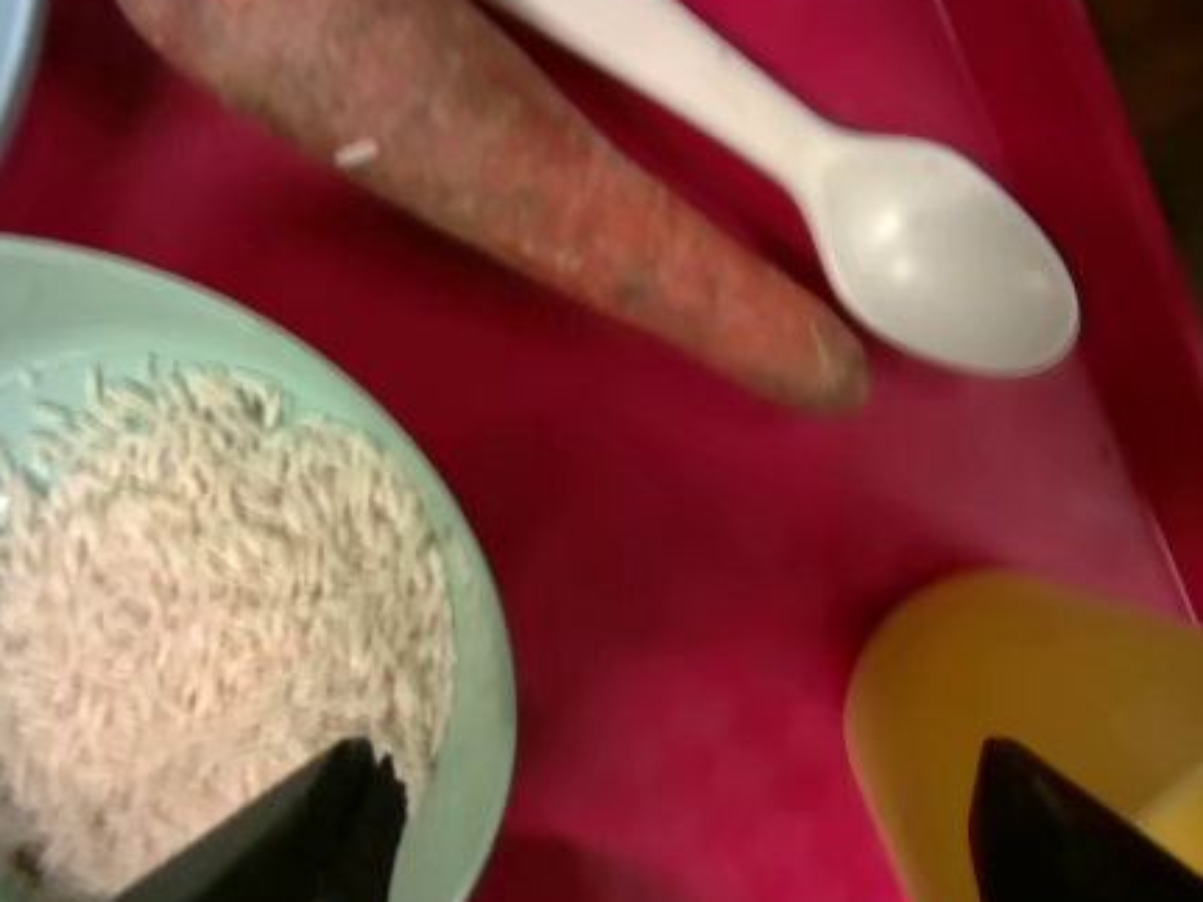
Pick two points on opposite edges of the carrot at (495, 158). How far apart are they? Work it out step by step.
True size ≈ 2.6 cm
Edges: (452, 236), (543, 76)
Apparent size = √((543 − 452)² + (236 − 76)²) = 184 px
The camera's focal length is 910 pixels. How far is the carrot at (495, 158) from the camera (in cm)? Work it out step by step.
Depth = focal length × true size / apparent size = 910 × 2.6 / 184 = 12.9 cm
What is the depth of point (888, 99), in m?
0.16
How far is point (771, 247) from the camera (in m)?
0.16
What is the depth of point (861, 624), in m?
0.18
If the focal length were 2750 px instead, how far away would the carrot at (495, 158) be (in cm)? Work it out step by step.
Depth = focal length × true size / apparent size = 2750 × 2.6 / 184 = 38.9 cm
